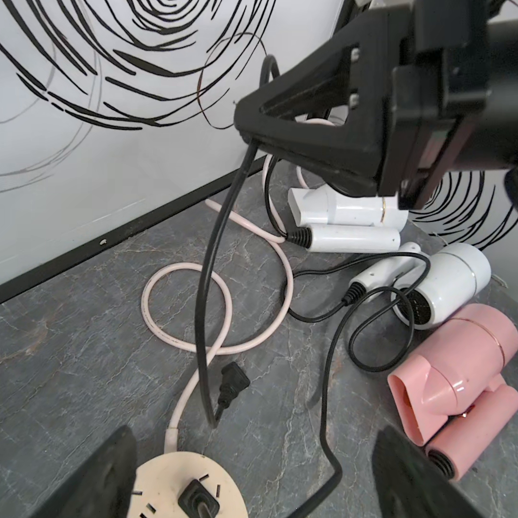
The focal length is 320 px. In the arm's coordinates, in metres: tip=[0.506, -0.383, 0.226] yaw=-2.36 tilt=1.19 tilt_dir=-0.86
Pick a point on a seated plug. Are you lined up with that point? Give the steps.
Seated plug: pixel (196, 498)
Where the gripper would land if lowered straight down: (209, 503)
Offset right in the picture ≈ -0.010 m
Offset up in the picture ≈ 0.001 m
Picture right, in the arm's axes = (cos(yaw), sin(yaw)) = (cos(-2.36), sin(-2.36)) = (-0.710, -0.704)
Picture up, in the arm's axes = (-sin(yaw), cos(yaw)) = (0.704, -0.710)
Move = offset right × picture right + offset up × picture up = -0.010 × (-0.710, -0.704) + 0.001 × (0.704, -0.710) = (0.008, 0.006) m
Target = tip + move = (0.506, -0.383) + (0.008, 0.006) = (0.514, -0.377) m
Distance to move = √(0.008² + 0.006²) = 0.010 m
Lined up (within 0.02 m)? 0.010 < 0.02, so yes
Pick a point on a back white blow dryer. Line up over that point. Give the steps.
Back white blow dryer: pixel (342, 212)
Where the gripper would land if lowered straight down: (209, 503)
Offset right in the picture ≈ 0.146 m
Offset up in the picture ≈ 0.293 m
Picture right, in the arm's axes = (cos(yaw), sin(yaw)) = (cos(-2.36), sin(-2.36)) = (-0.710, -0.704)
Picture up, in the arm's axes = (-sin(yaw), cos(yaw)) = (0.704, -0.710)
Move = offset right × picture right + offset up × picture up = 0.146 × (-0.710, -0.704) + 0.293 × (0.704, -0.710) = (0.103, -0.311) m
Target = tip + move = (0.506, -0.383) + (0.103, -0.311) = (0.609, -0.694) m
Distance to move = √(0.103² + (-0.311)²) = 0.328 m
Already lined up (within 0.02 m)? 0.328 ≥ 0.02, so no
